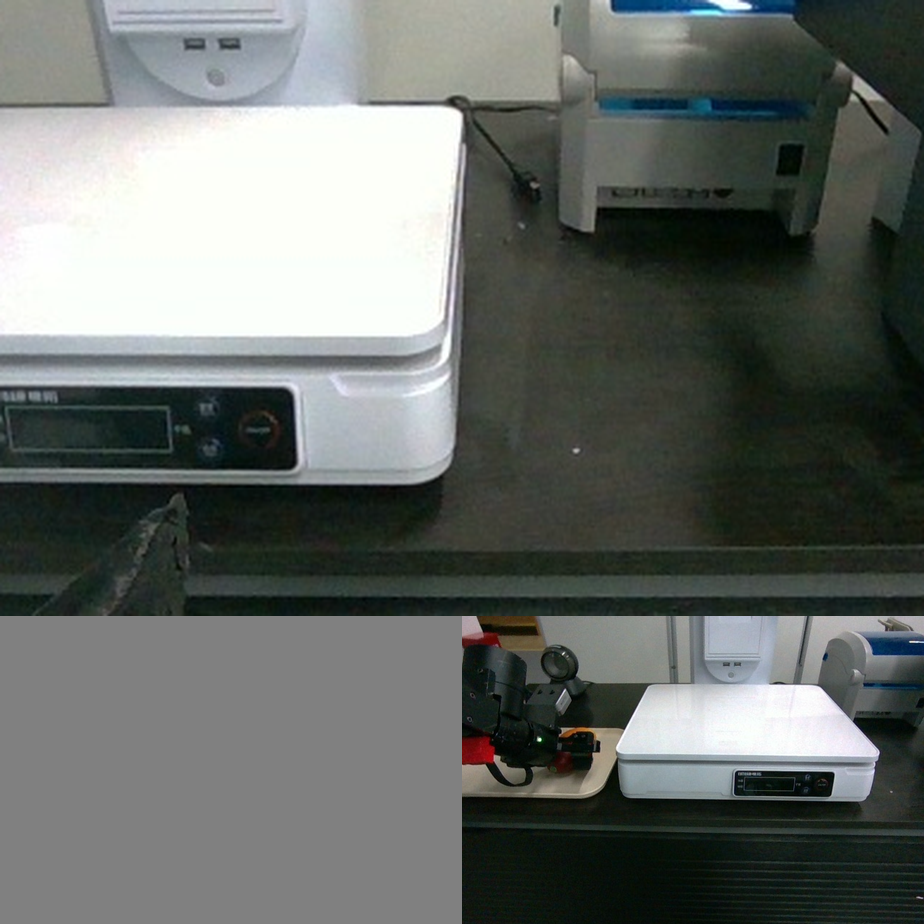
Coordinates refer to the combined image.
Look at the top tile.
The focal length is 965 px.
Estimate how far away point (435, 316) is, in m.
0.39
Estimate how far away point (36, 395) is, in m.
0.38
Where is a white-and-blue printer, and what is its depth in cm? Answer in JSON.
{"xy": [698, 82], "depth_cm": 60.5}
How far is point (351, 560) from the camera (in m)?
0.40
